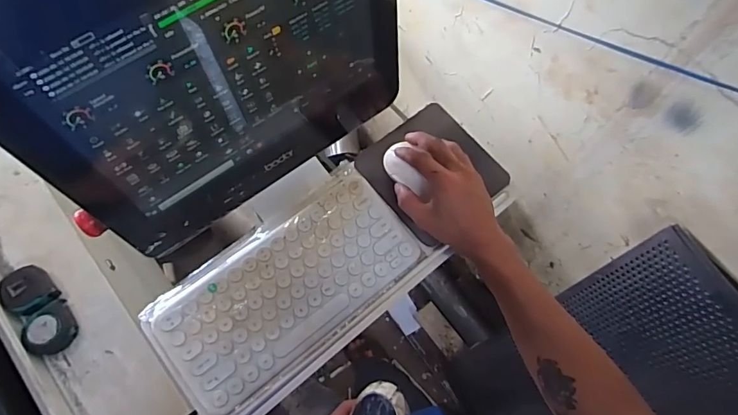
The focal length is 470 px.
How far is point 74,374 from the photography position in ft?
2.64

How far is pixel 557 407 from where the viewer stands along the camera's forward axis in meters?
0.48

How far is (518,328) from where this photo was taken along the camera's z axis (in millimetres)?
506

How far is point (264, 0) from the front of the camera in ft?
1.16

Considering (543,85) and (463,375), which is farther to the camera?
(463,375)

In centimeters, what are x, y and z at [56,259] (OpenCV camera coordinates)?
(-58.5, 9.7, 88.3)

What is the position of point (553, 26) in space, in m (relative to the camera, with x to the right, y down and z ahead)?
(0.283, -0.277, 0.709)

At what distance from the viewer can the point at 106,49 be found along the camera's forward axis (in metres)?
0.30

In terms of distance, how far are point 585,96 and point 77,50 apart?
0.69 metres

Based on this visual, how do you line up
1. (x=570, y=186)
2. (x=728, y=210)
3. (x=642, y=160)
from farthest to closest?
(x=570, y=186) → (x=642, y=160) → (x=728, y=210)

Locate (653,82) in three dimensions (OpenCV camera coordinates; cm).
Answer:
(38.9, -17.1, 63.1)

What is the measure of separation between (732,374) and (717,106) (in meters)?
0.43

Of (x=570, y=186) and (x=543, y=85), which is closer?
(x=543, y=85)

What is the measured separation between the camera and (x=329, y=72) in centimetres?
45.3

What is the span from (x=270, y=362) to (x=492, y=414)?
3.983ft

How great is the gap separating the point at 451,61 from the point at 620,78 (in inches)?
15.64

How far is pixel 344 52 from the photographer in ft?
1.47

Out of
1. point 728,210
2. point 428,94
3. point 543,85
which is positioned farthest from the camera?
point 428,94

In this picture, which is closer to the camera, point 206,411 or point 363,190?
point 206,411

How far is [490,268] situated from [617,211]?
45.9 centimetres

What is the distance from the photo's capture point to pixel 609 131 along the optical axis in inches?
28.99

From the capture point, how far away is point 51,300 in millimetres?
824

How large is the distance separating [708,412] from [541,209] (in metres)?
0.47
